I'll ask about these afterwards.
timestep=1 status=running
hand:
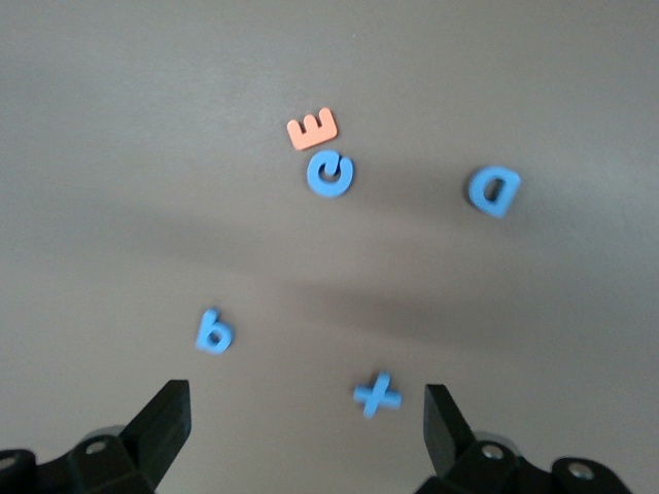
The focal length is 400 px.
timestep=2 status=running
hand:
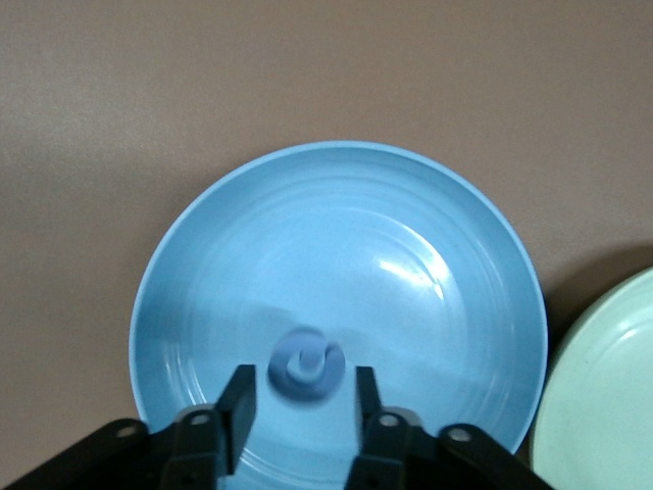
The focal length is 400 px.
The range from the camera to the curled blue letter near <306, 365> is 19.7 cm.
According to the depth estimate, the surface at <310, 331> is 20.1 cm from the camera.
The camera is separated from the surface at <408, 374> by 20.7 cm.
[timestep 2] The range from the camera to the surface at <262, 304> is 20.0 cm.
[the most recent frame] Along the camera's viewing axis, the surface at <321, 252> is 20.0 cm out.
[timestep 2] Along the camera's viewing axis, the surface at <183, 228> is 17.7 cm out.
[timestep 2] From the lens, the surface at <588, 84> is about 20.8 cm away.
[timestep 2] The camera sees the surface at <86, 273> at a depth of 20.1 cm.
